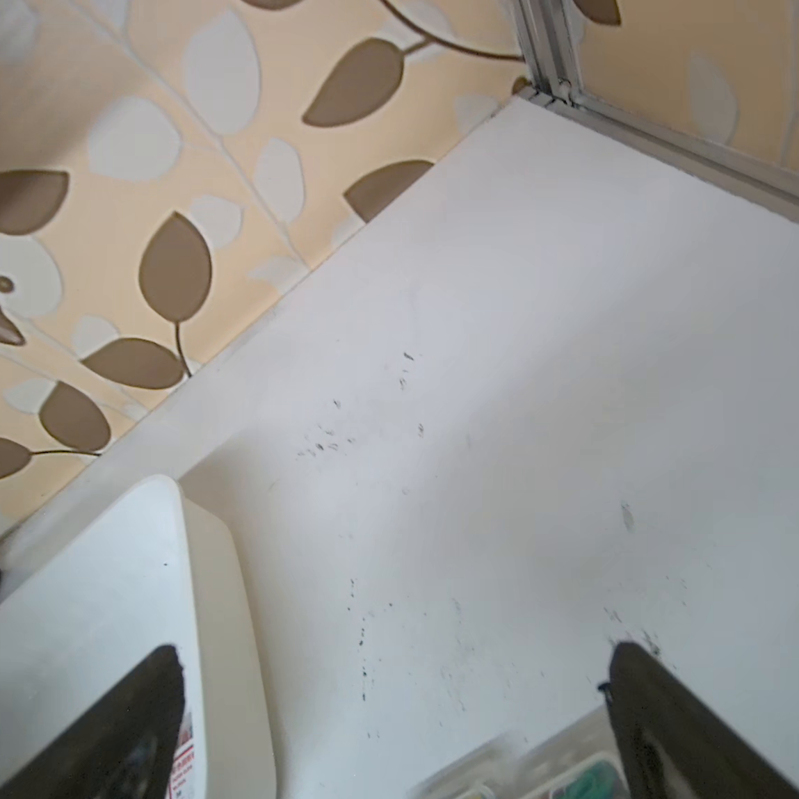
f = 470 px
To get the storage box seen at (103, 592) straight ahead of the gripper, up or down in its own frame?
Down.

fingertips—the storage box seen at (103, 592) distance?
37 centimetres.

